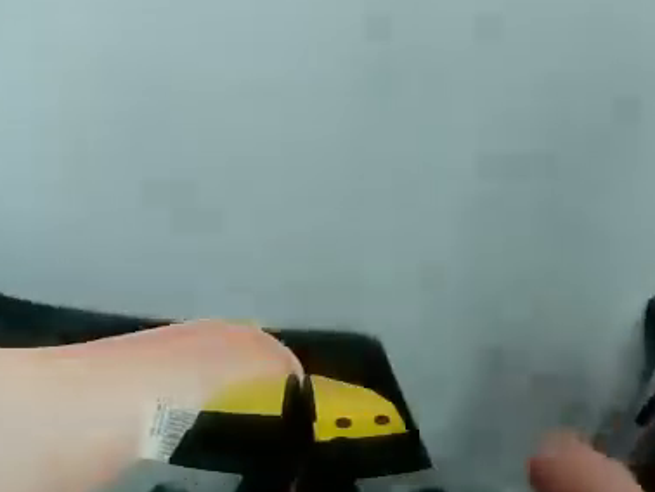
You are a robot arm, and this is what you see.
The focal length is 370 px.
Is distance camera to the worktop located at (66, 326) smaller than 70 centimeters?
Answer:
Yes
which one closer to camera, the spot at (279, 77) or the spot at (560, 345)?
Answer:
spot at (279, 77)
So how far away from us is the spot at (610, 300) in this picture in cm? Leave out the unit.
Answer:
55.3
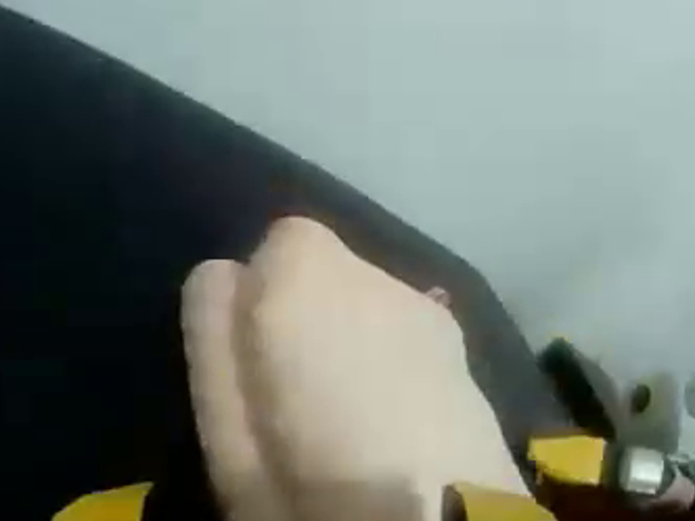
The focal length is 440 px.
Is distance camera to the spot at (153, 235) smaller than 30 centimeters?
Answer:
Yes
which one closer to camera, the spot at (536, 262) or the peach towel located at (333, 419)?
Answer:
peach towel located at (333, 419)
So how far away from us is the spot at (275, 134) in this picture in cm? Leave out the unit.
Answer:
43.3
